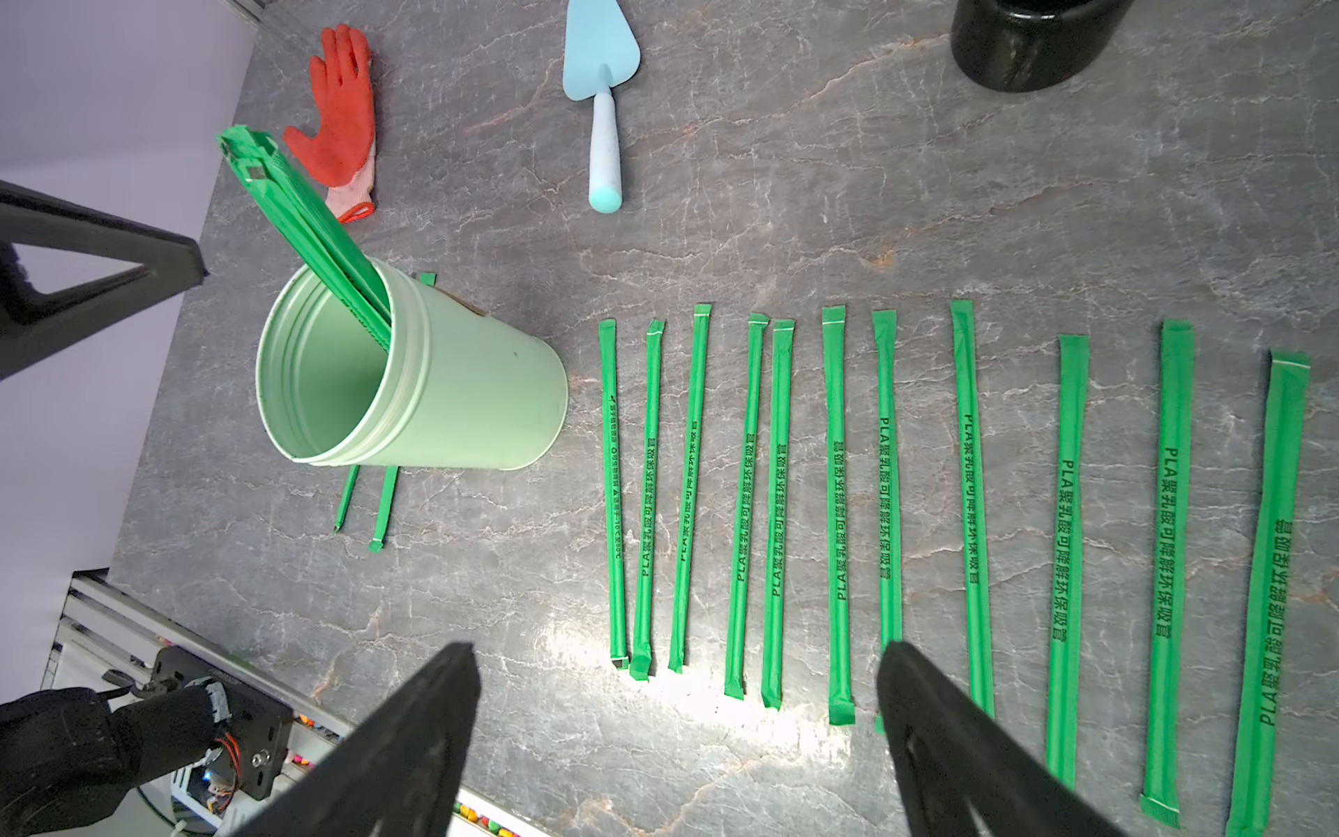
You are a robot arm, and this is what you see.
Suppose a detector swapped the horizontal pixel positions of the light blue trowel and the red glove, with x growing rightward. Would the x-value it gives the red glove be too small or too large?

too large

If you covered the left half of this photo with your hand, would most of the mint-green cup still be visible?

no

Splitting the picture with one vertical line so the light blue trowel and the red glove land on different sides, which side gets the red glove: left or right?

left

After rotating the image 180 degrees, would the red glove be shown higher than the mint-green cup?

no

